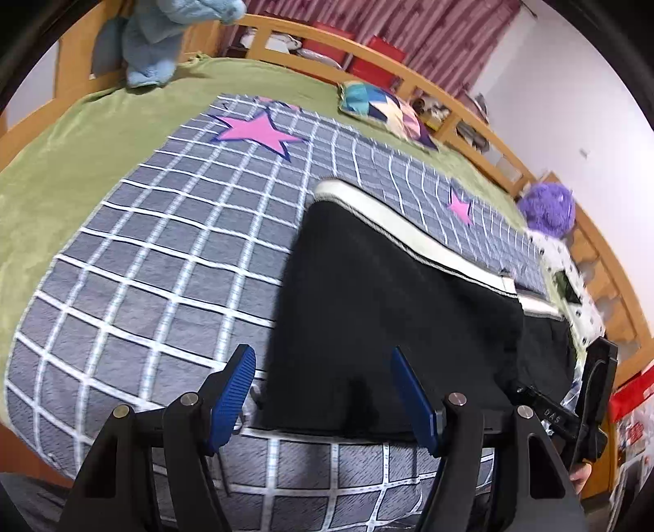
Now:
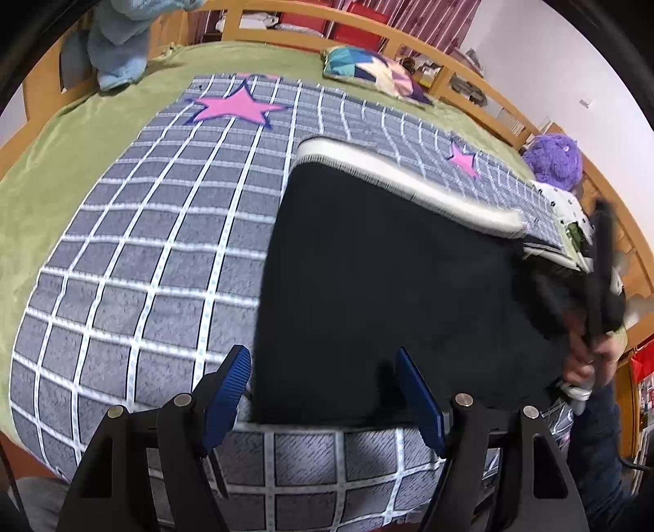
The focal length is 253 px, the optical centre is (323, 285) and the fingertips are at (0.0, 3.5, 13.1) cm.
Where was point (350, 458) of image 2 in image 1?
[343, 467]
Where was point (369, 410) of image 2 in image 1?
[363, 424]
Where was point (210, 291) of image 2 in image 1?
[230, 309]
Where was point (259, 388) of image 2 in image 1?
[268, 398]
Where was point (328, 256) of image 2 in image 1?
[338, 291]
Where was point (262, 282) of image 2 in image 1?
[277, 307]
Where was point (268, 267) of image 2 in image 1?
[283, 293]
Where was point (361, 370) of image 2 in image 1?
[360, 391]
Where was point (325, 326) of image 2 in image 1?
[333, 351]
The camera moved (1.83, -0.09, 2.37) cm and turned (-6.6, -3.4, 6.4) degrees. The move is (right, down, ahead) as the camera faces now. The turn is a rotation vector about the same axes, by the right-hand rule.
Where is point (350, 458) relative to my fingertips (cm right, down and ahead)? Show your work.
Same point in image 1: (343, 467)
Lens distortion: too large to triangulate
Depth ≈ 12.7 cm
Right of the camera ≈ 1.7 cm
Down from the camera ≈ 10.5 cm
From the fingertips = (right, down, depth) - fingertips = (1.7, 10.5, 12.7) - (0.0, 3.5, 13.1) = (1.7, 7.0, -0.4) cm
If I closed now, would that point be between the fingertips? no
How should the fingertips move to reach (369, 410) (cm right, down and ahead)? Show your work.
Same point in image 1: (363, 424)
Lens distortion: too large to triangulate
Depth ≈ 12.6 cm
Right of the camera ≈ 2.6 cm
Down from the camera ≈ 7.0 cm
From the fingertips = (right, down, depth) - fingertips = (2.6, 7.0, 12.6) - (0.0, 3.5, 13.1) = (2.6, 3.5, -0.5) cm
If I closed now, would that point be between the fingertips? no
